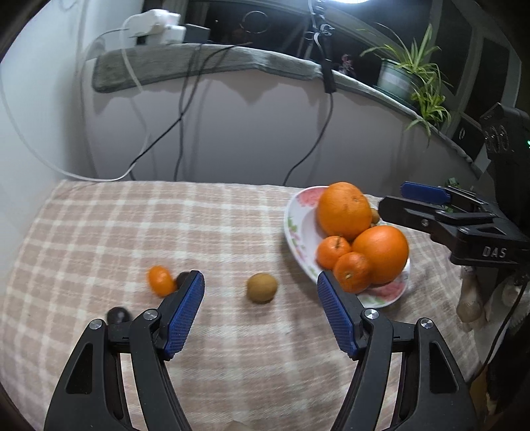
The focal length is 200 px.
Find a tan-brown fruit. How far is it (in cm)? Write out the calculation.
Location: (262, 286)
Endpoints: (247, 288), (277, 288)
Size in the image = 277 - 247 = 30 px
Actual size ≈ 2.7 cm
Depth = focal length * actual size / size in the image = 200 * 2.7 / 30 = 18.0 cm
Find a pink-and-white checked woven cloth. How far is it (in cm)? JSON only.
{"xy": [265, 367], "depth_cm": 13.7}
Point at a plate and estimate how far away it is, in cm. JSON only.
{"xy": [302, 231], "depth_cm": 22.8}
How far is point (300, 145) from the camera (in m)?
0.422
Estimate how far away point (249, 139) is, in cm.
39.5
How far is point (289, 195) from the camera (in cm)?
30.0
